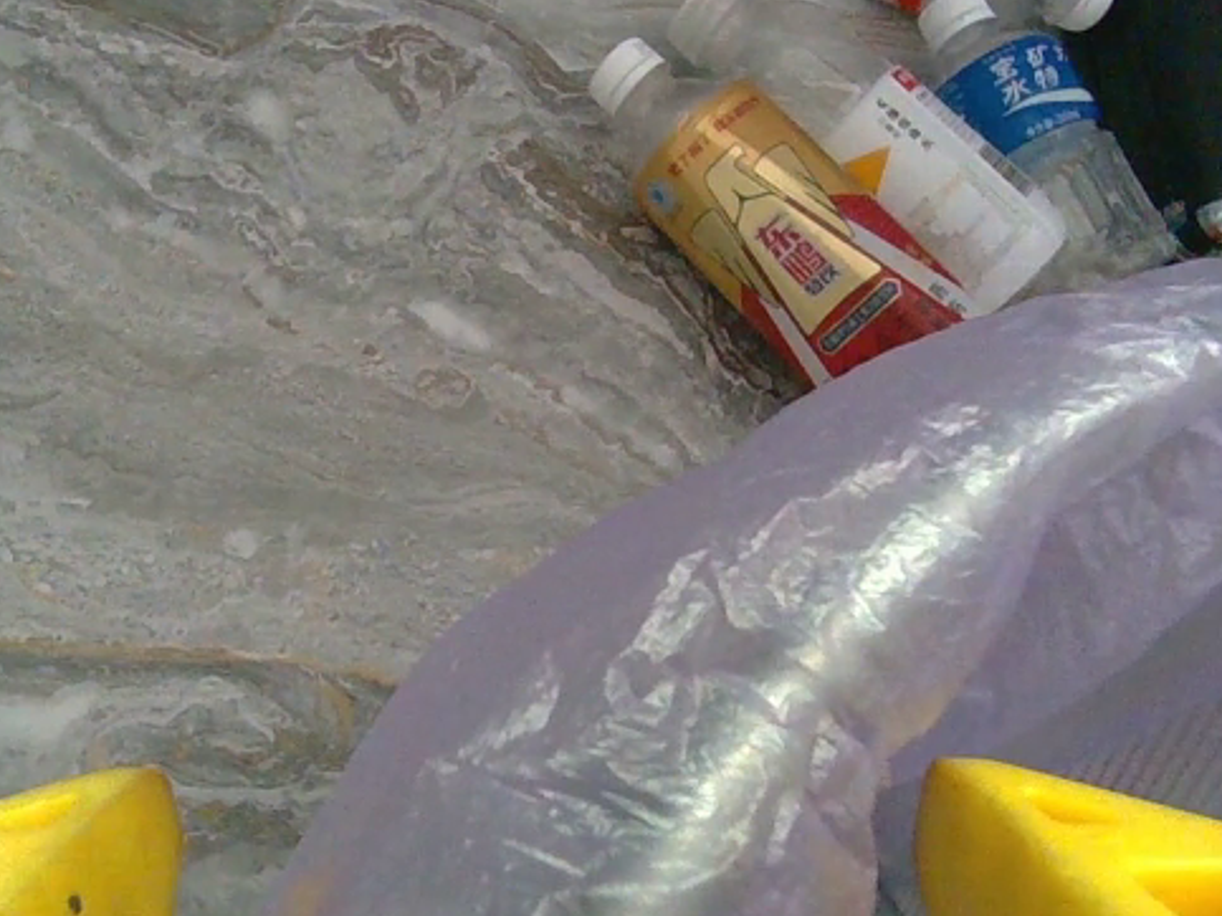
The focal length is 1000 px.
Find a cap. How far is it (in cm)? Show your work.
Position in the image: (626, 67)
Endpoints: (595, 99), (649, 46)
Size in pixels = sqrt((649 - 595)^2 + (99 - 46)^2) = 76 px
True size: about 2.9 cm
Depth = focal length * true size / size in pixels = 1000 * 2.9 / 76 = 38.2 cm
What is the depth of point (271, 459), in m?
0.34
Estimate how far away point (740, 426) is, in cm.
40.7
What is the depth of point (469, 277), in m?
0.39
